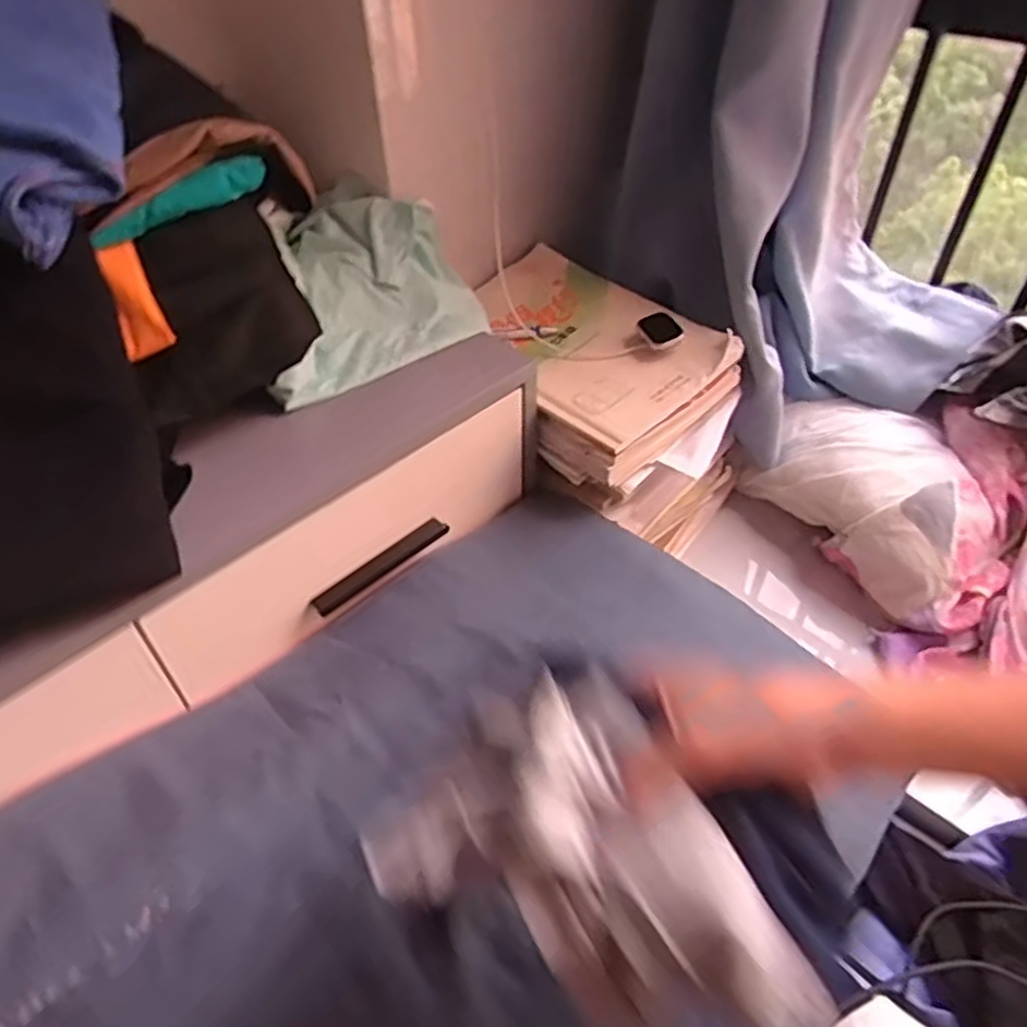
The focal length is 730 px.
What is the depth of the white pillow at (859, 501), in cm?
83.2
